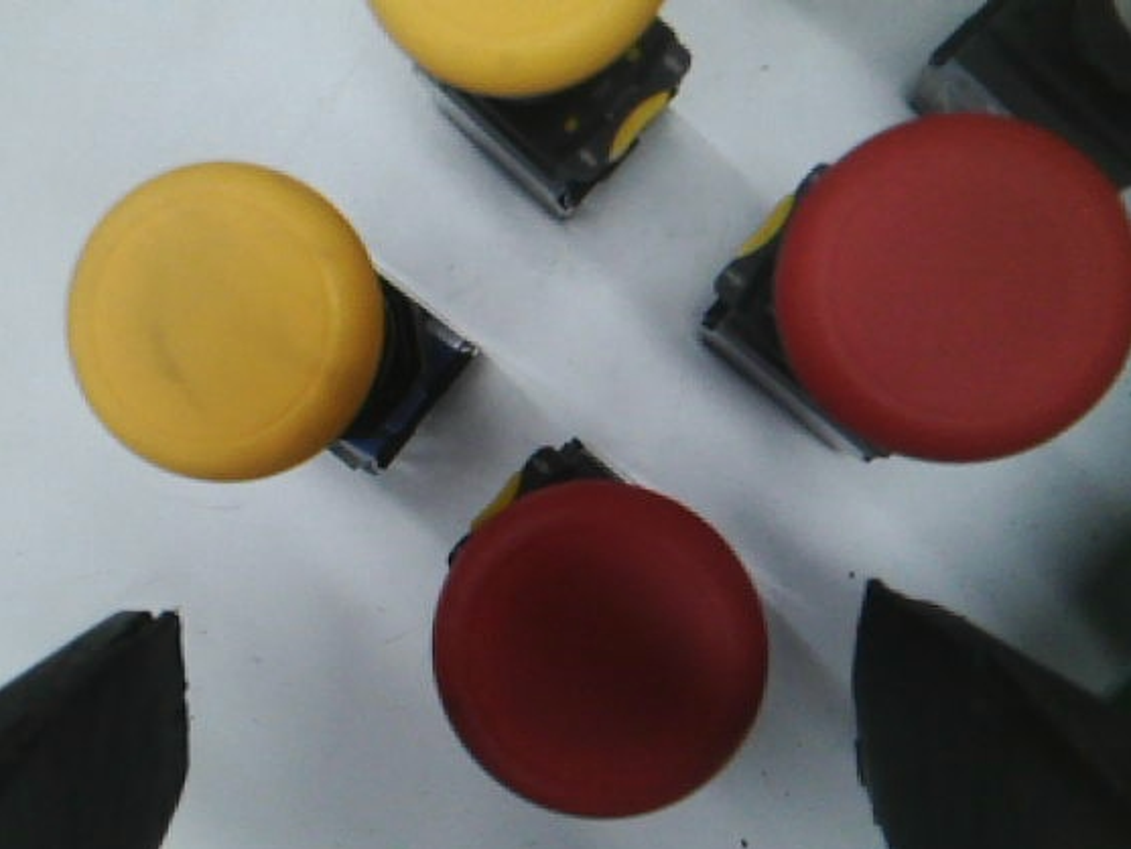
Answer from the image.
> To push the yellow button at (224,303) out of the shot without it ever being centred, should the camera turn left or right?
right
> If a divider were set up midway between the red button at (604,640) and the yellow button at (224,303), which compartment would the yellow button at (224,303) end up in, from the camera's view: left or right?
left
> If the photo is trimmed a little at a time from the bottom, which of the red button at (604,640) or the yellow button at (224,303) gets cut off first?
the red button
